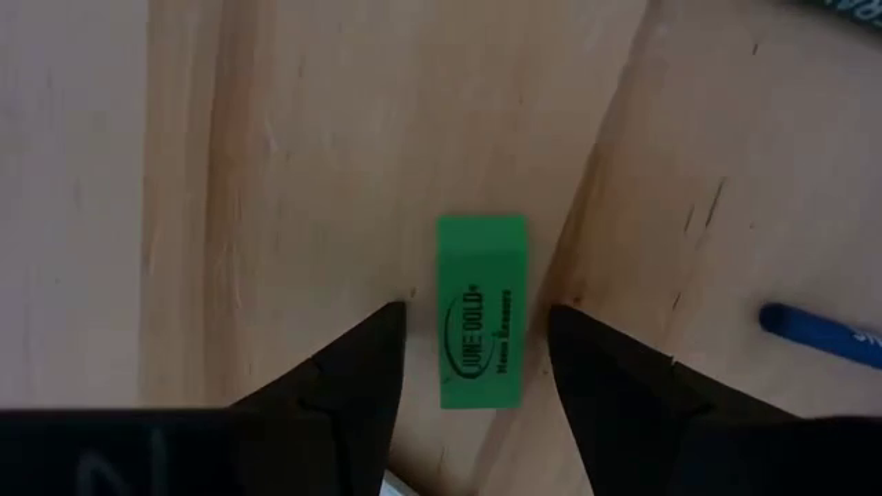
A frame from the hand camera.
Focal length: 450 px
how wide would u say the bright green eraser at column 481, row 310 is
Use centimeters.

2.0cm

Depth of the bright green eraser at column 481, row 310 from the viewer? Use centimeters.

10.0cm

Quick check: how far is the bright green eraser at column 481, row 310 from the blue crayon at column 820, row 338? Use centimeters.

8.5cm

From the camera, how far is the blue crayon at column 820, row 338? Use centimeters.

10.8cm

